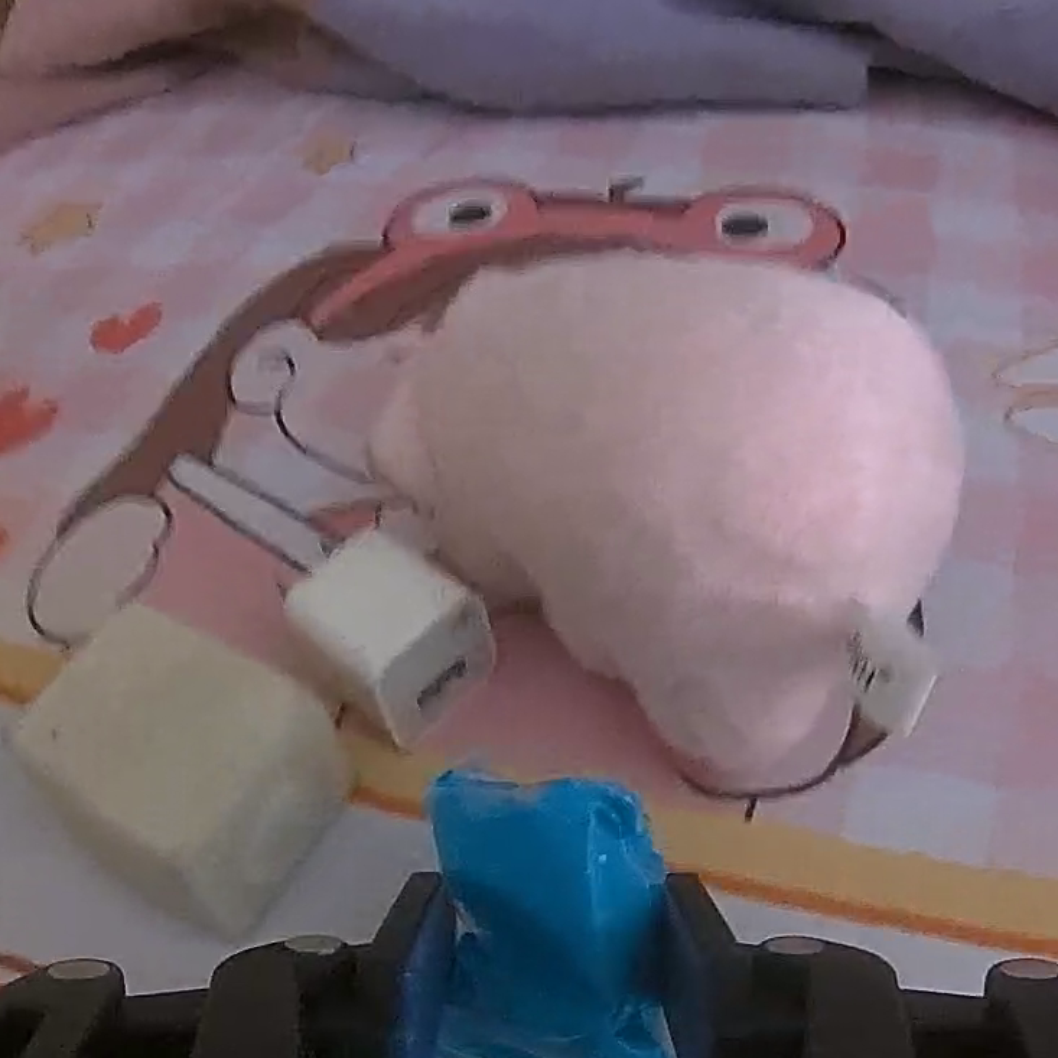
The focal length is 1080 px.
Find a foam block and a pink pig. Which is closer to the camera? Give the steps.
Foam block: pixel (178, 754), depth ≈ 17.5 cm
Pink pig: pixel (707, 461), depth ≈ 15.1 cm
Compare the depths: 15.1 < 17.5
Answer: pink pig
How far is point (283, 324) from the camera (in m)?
0.30
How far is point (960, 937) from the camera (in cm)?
16.6
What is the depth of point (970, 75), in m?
0.32
